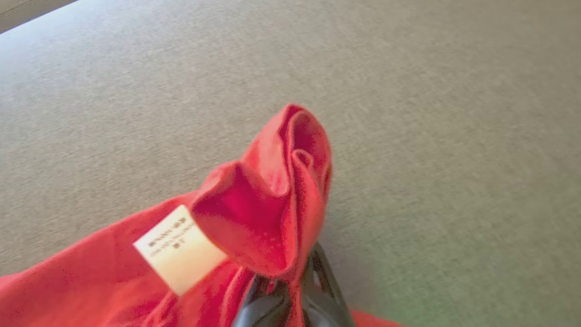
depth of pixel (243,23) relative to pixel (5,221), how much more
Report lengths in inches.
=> 3.4
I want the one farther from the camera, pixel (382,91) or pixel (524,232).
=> pixel (382,91)
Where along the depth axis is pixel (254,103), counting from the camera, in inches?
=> 7.9
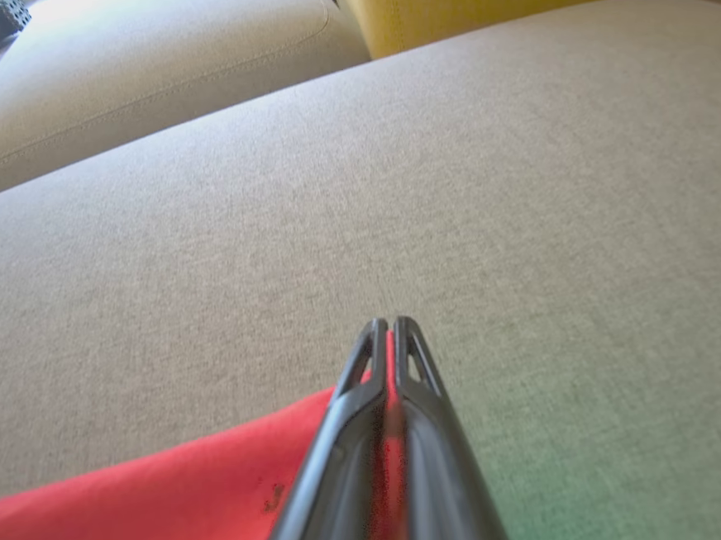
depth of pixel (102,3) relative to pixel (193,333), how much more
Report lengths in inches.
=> 21.5
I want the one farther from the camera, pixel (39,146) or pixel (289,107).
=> pixel (39,146)
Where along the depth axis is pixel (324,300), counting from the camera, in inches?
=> 6.5
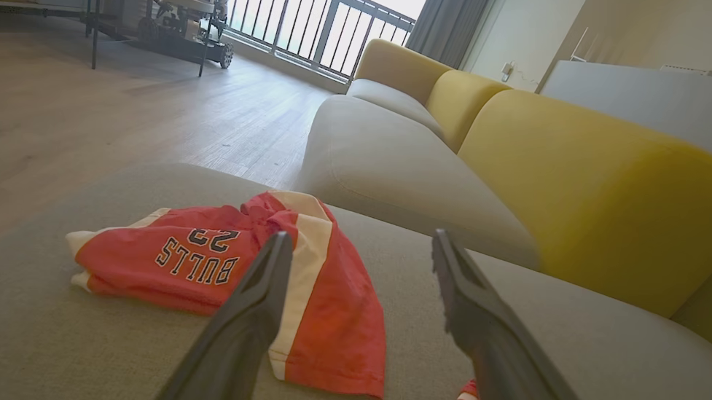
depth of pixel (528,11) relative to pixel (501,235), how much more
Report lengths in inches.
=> 62.4
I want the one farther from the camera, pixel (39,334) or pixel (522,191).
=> pixel (522,191)
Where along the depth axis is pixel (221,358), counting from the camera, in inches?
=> 2.6
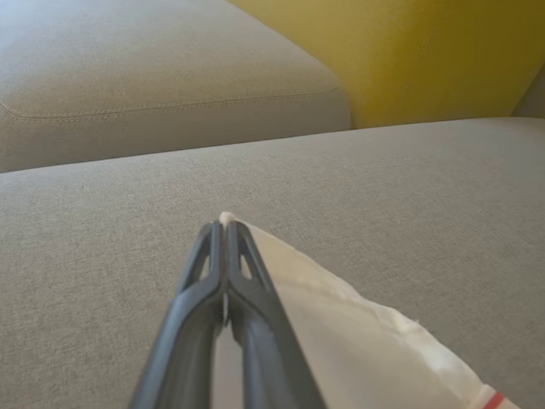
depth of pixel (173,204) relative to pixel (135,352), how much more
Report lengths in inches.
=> 3.4
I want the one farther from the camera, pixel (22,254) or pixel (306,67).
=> pixel (306,67)
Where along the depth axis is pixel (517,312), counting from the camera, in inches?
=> 9.1
